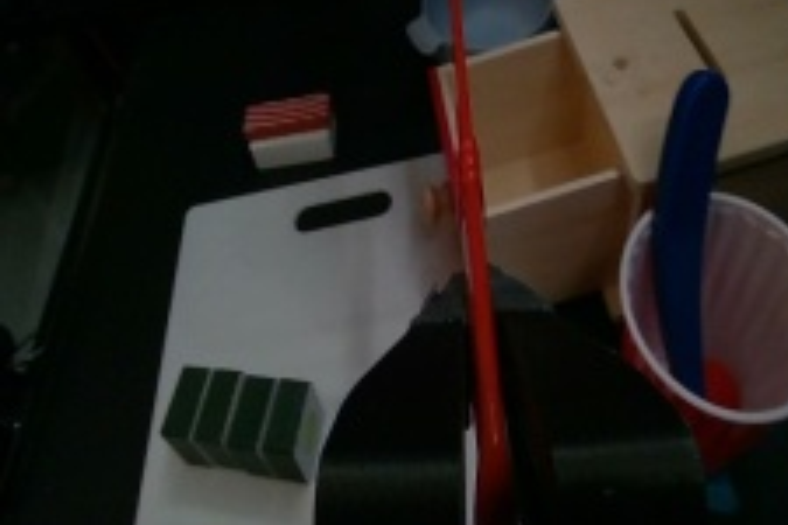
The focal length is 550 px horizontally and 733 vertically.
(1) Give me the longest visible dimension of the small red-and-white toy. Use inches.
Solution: Around 3.1 in long.
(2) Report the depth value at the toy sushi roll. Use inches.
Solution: The camera is 13.2 in from the toy sushi roll.
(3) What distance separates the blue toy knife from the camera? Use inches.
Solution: The depth is 10.8 in.
